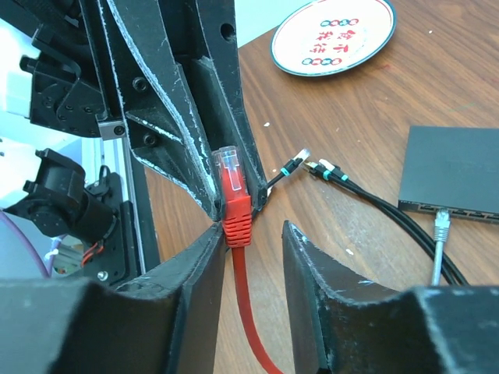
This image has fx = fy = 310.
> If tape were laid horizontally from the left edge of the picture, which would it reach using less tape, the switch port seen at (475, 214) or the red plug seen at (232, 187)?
the red plug
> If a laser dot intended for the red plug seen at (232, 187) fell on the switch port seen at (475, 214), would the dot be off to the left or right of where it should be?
right
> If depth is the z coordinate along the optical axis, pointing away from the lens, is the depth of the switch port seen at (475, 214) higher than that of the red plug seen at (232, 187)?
yes
